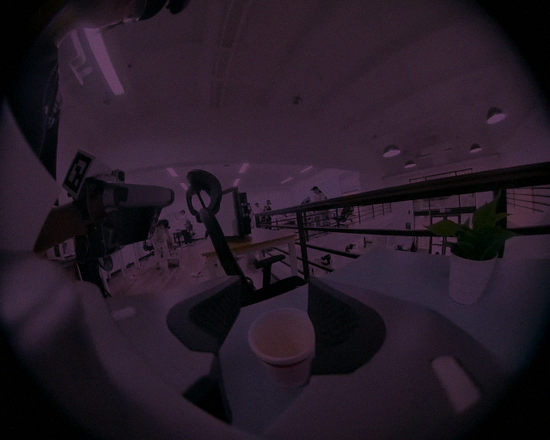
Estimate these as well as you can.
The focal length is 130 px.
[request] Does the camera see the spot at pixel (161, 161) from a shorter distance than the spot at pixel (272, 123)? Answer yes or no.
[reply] Yes
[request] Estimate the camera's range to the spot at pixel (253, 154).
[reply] Roughly 2.77 metres
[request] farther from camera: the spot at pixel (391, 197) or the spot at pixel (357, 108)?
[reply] The spot at pixel (357, 108)
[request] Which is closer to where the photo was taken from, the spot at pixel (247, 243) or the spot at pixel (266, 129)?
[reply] The spot at pixel (247, 243)
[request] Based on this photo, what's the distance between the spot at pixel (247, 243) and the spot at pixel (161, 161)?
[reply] Roughly 2.52 metres
